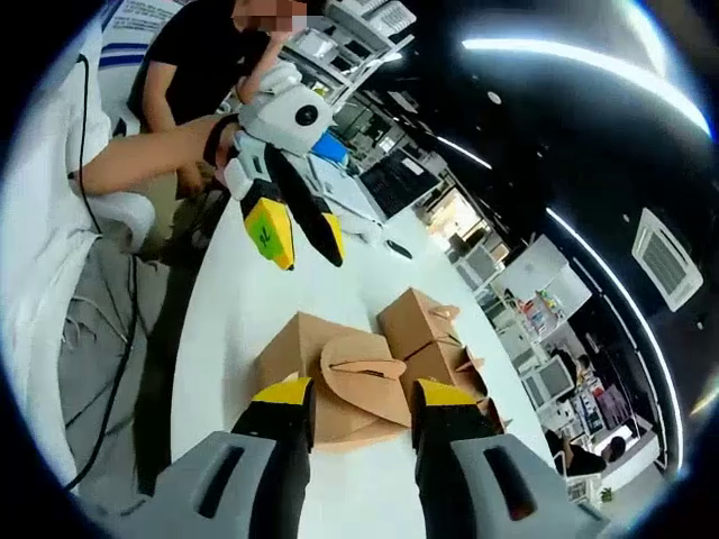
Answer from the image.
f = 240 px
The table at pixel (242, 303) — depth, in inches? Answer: 9.0 in
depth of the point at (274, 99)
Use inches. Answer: 6.0 in
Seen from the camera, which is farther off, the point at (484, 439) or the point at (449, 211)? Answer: the point at (449, 211)
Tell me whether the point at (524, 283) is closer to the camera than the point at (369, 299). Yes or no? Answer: no
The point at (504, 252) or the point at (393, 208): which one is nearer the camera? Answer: the point at (393, 208)
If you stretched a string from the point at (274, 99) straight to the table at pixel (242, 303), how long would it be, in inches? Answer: 8.1 in
